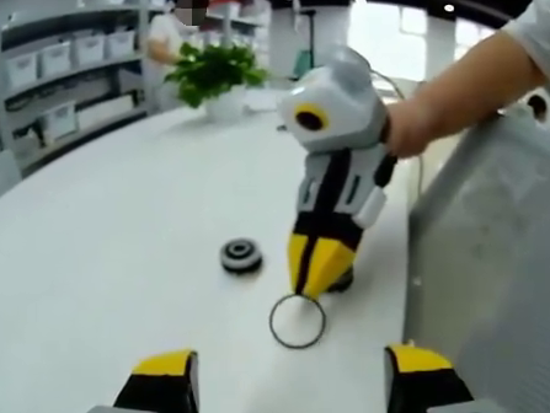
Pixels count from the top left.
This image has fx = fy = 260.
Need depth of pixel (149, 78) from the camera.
1.942 m
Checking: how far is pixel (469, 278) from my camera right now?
0.202 m
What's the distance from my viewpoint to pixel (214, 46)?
0.761 m
